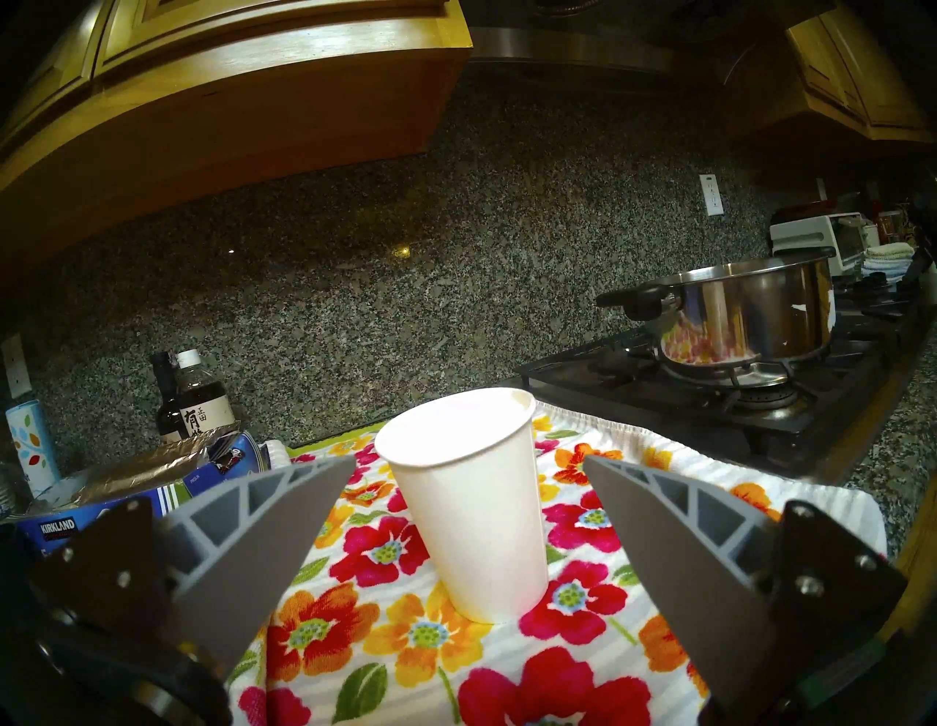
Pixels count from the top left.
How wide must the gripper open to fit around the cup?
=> 6 cm
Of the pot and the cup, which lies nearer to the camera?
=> the cup
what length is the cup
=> 12 cm
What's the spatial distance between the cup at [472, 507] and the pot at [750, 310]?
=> 29 cm
